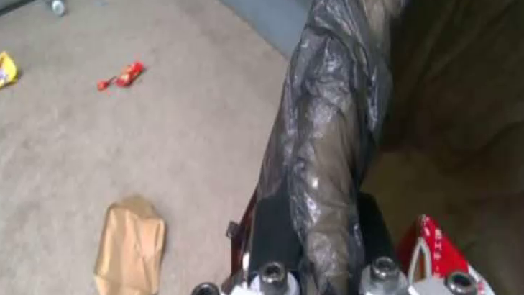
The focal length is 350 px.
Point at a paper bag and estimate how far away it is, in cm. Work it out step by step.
Pixel: (132, 243)
Endpoints: (95, 265), (158, 274)
Apparent span = sqrt((158 - 95)**2 + (274 - 265)**2) = 64 px
True span ~ 11.6 cm
Distance from the camera = focal length * true span / apparent span = 350 * 11.6 / 64 = 63.4 cm
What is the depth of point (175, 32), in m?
1.086
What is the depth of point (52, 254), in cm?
66.2
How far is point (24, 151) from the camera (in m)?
0.853
